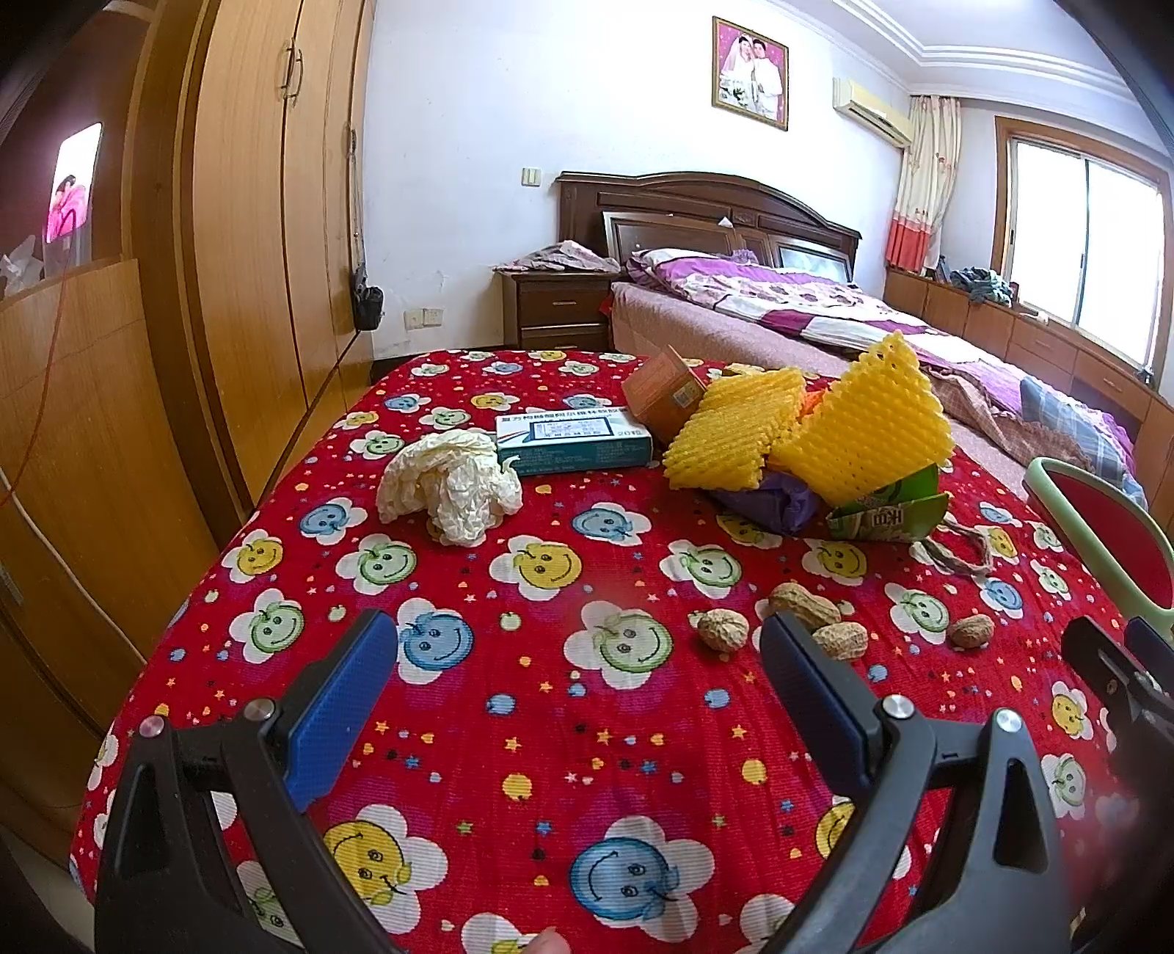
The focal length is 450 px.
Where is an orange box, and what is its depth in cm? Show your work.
Pixel: (665, 393)
Edge pixels: (637, 421), (691, 366)
Span in pixels = √((691 - 637)² + (421 - 366)²) = 77 px
True span ≈ 4.6 cm
Depth = focal length · true span / span in pixels = 450 · 4.6 / 77 = 26.9 cm
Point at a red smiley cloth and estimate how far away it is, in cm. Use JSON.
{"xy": [544, 705], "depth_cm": 13.6}
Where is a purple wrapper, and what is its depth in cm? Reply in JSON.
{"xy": [771, 503], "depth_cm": 20.5}
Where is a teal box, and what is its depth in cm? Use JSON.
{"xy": [573, 442], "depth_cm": 25.2}
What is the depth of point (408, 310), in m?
1.865
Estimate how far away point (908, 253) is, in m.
2.381
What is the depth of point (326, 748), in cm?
6.5
